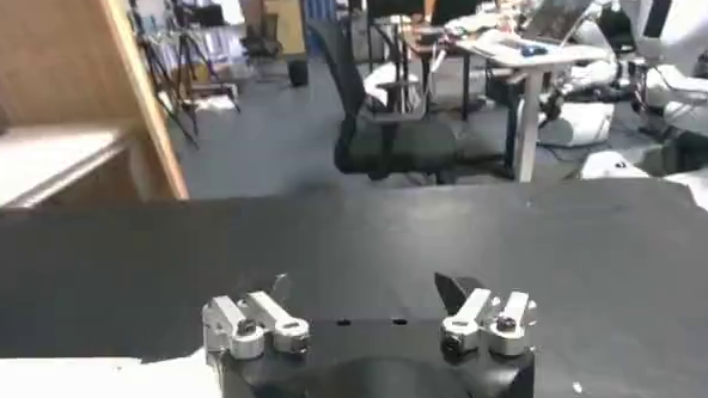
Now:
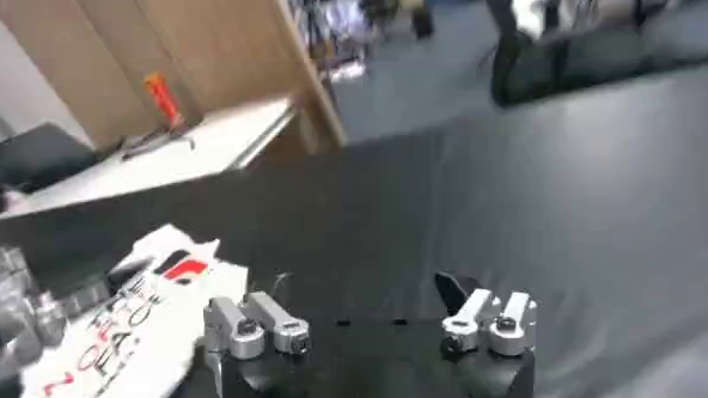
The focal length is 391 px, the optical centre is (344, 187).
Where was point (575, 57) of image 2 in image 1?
[402, 140]
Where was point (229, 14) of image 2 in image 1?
[62, 25]
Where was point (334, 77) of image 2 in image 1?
[200, 106]
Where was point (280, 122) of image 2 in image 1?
[101, 155]
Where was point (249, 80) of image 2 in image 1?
[78, 100]
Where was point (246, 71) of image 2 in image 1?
[77, 89]
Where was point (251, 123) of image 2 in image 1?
[64, 150]
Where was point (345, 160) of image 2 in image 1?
[137, 220]
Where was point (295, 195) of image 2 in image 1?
[65, 255]
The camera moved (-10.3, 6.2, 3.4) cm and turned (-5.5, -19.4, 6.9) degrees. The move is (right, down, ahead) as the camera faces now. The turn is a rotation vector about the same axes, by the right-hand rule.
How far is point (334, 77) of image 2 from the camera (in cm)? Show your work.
Same point in image 1: (200, 106)
Lens distortion: small
Without the rotation = (200, 106) rotated by (5.5, 19.4, -6.9) degrees = (326, 82)
Disparity in x = 326 - 334 = -8 px, too small to triangulate
Depth ≈ 499.1 cm
